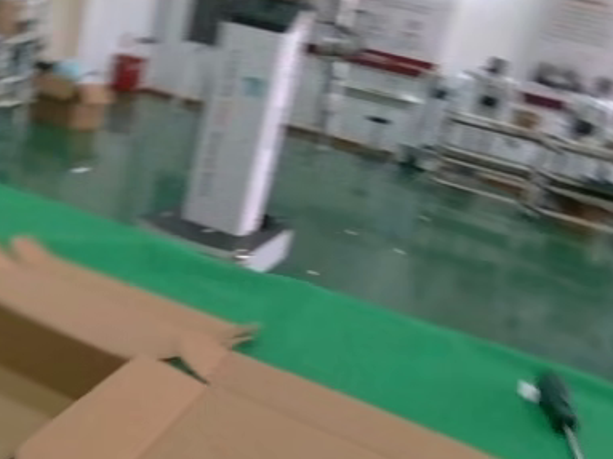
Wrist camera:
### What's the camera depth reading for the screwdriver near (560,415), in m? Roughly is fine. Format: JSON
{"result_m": 0.6}

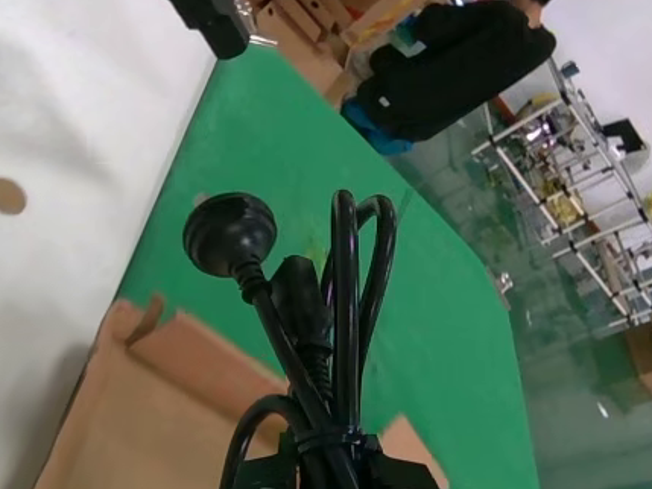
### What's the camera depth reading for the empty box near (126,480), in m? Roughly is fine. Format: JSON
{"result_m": 0.3}

